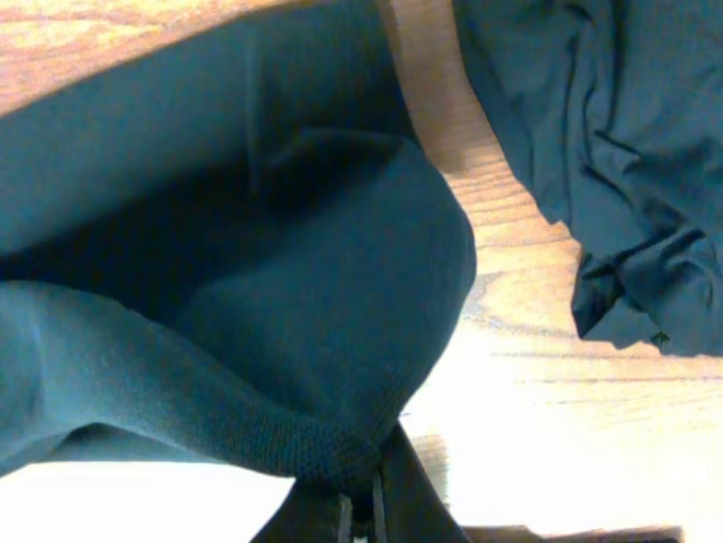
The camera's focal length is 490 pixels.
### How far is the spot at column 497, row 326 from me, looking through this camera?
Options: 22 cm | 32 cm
32 cm

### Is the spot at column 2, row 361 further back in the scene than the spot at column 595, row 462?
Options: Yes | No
No

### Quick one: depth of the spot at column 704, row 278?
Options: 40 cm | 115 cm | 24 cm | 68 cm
24 cm

